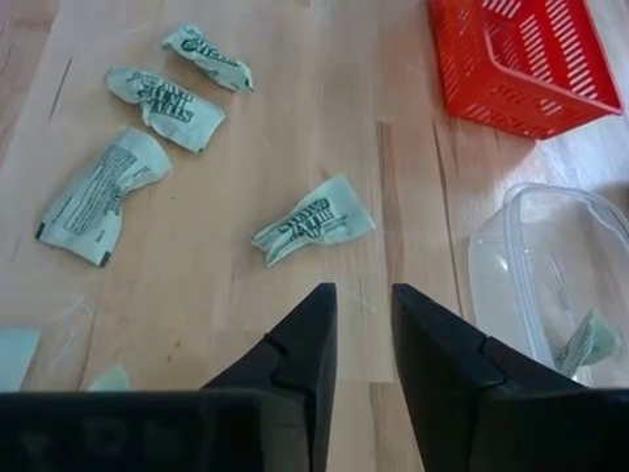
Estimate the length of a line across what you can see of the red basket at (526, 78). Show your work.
True span ≈ 11.5 cm
Opposite edges: (440, 69), (608, 69)
Apparent span = 608 − 440 = 168 px
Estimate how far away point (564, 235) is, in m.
0.292
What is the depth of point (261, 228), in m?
0.207
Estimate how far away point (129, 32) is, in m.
0.221
